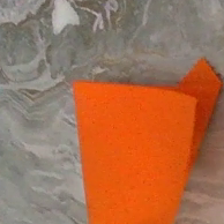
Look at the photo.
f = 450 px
Say the depth of the paper plane at pixel <133, 169>. (in metres) Just the number. 0.193
Where along the depth axis is point <20, 197>, counting from the camera (metres)? Just the number. 0.293
Find the real distance, not the image one, between point <188, 87> and the paper plane at pixel <133, 169>. (in metres) Just the number. 0.042
What distance is point <188, 87> from the camera at (metres)? Just the number. 0.184
